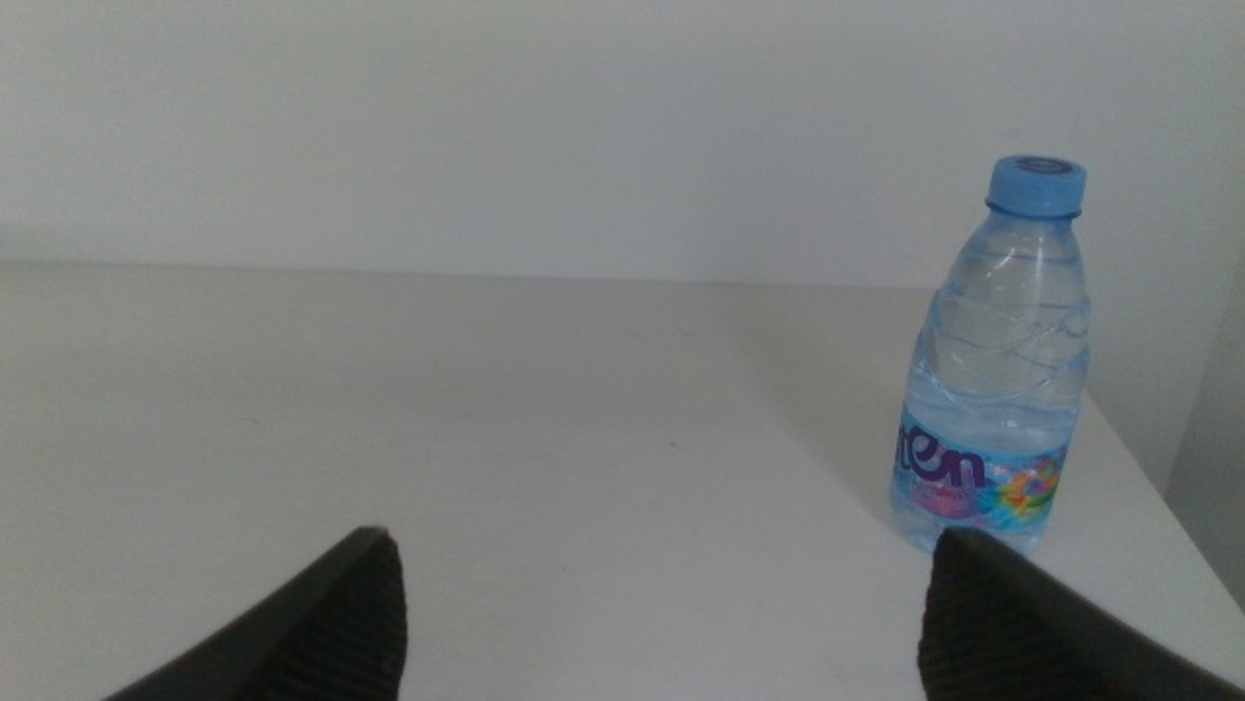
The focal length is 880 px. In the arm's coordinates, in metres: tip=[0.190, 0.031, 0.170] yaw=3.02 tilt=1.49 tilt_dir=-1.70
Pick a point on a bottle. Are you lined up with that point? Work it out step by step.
Bottle: pixel (1000, 353)
Where the gripper would land if lowered straight down: below the picture
Offset right in the picture ≈ 0.132 m
Offset up in the picture ≈ 0.200 m
Picture right, in the arm's axes = (cos(yaw), sin(yaw)) = (cos(3.02), sin(3.02)) = (-0.993, 0.121)
Picture up, in the arm's axes = (-sin(yaw), cos(yaw)) = (-0.121, -0.993)
Move = offset right × picture right + offset up × picture up = 0.132 × (-0.993, 0.121) + 0.200 × (-0.121, -0.993) = (-0.155, -0.183) m
Goal = tip + move = (0.190, 0.031) + (-0.155, -0.183) = (0.035, -0.152) m
Length of the move = √((-0.155)² + (-0.183)²) = 0.240 m
Lined up (within 0.02 m)? 0.240 ≥ 0.02, so no
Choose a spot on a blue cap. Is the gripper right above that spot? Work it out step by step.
Blue cap: pixel (1035, 184)
Where the gripper would land if lowered straight down: below the picture
Offset right in the picture ≈ 0.135 m
Offset up in the picture ≈ 0.206 m
Picture right, in the arm's axes = (cos(yaw), sin(yaw)) = (cos(3.02), sin(3.02)) = (-0.993, 0.121)
Picture up, in the arm's axes = (-sin(yaw), cos(yaw)) = (-0.121, -0.993)
Move = offset right × picture right + offset up × picture up = 0.135 × (-0.993, 0.121) + 0.206 × (-0.121, -0.993) = (-0.159, -0.188) m
Goal = tip + move = (0.190, 0.031) + (-0.159, -0.188) = (0.031, -0.157) m
Length of the move = √((-0.159)² + (-0.188)²) = 0.246 m
Lined up (within 0.02 m)? 0.246 ≥ 0.02, so no
